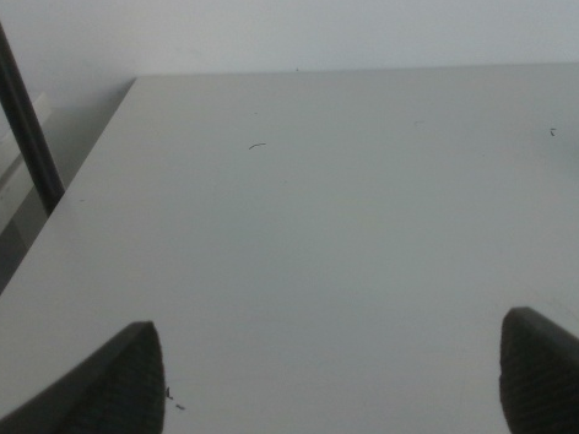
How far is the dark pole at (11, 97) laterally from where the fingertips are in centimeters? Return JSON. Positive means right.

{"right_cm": -21.8}

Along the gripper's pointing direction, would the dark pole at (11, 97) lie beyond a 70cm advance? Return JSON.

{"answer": false}

